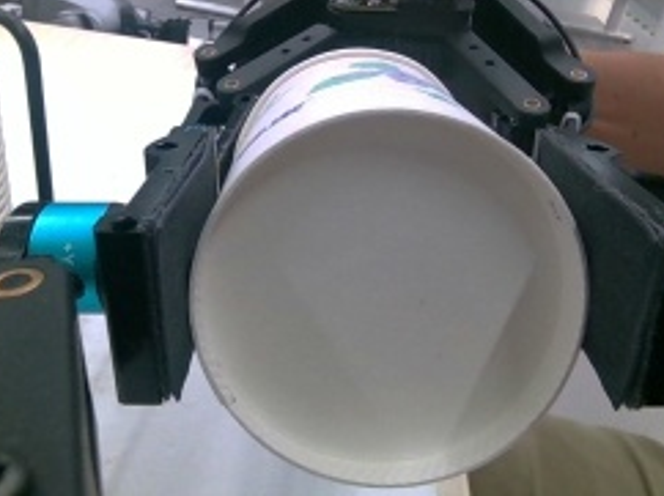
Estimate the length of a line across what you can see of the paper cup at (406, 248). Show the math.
Real span ≈ 5.4 cm
Opposite edges: (249, 432), (499, 140)
Apparent span = sqrt((499 - 249)^2 + (432 - 140)^2) = 384 px
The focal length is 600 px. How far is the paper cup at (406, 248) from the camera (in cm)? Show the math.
Depth = focal length * real span / apparent span = 600 * 5.4 / 384 = 8.4 cm
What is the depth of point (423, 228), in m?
0.083
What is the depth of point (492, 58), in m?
0.184
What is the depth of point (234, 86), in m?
0.181
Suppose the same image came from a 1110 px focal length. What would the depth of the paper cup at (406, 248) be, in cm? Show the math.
Depth = focal length * real span / apparent span = 1110 * 5.4 / 384 = 15.6 cm
